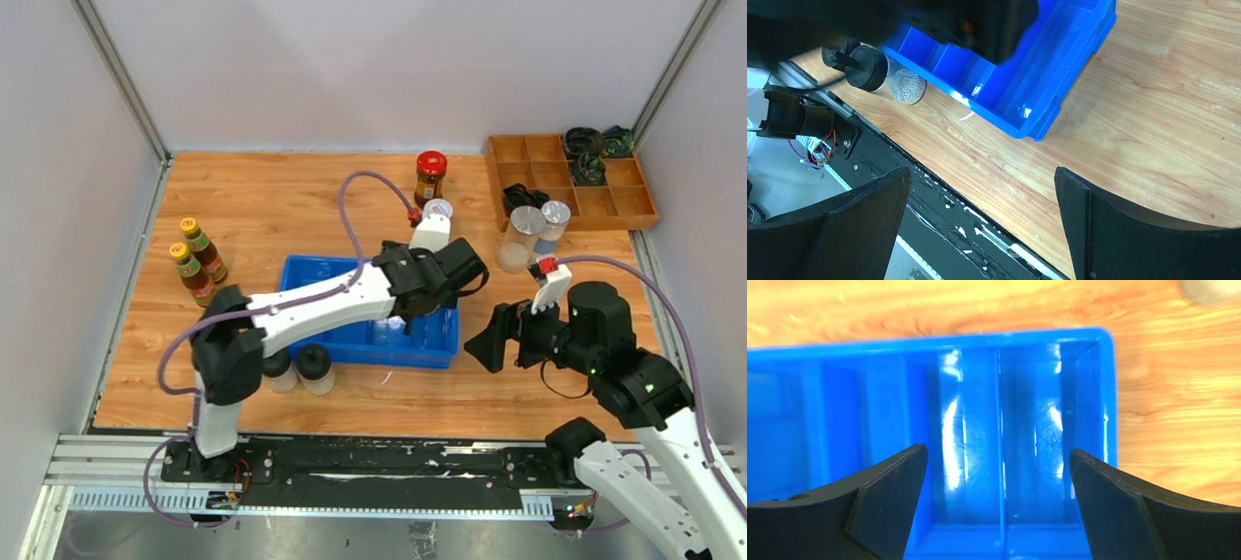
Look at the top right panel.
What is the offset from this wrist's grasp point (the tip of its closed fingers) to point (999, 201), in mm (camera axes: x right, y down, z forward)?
(17, 70, 210)

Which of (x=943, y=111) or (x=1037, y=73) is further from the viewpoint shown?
(x=943, y=111)

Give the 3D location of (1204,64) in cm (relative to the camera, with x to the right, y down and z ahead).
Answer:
(23.5, -8.2, 27.4)

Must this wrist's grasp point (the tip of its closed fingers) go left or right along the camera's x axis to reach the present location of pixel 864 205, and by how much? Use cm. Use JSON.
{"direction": "left", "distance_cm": 4.3}

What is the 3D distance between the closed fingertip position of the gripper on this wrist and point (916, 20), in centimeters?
11.4

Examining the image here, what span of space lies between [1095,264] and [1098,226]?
0.015 metres

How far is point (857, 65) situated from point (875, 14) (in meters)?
0.249

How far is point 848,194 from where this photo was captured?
9.8cm

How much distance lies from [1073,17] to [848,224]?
1.170ft

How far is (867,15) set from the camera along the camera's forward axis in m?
0.131

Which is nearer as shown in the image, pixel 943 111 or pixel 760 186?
pixel 943 111

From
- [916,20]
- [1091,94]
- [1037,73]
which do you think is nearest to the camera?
[916,20]

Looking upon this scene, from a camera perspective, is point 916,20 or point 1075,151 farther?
point 1075,151

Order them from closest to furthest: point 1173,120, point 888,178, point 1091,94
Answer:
1. point 888,178
2. point 1173,120
3. point 1091,94

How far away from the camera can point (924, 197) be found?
0.416 meters

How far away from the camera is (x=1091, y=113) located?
0.319 meters

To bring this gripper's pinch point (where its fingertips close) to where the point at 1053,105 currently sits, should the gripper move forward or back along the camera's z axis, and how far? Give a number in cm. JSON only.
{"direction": "forward", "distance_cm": 13.8}

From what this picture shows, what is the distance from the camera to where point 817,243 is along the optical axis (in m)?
0.071

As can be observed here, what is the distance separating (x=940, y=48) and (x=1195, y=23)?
352 millimetres

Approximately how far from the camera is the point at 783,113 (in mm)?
422

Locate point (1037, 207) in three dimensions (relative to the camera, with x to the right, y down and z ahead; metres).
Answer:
(0.061, 0.093, 0.335)

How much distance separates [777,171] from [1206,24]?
0.862 m

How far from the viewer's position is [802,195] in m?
0.554

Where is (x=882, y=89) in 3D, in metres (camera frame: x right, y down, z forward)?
(-0.160, -0.072, 0.366)

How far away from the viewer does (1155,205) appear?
0.280 metres

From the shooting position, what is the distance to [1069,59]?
253mm

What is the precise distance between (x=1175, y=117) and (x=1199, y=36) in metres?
0.094
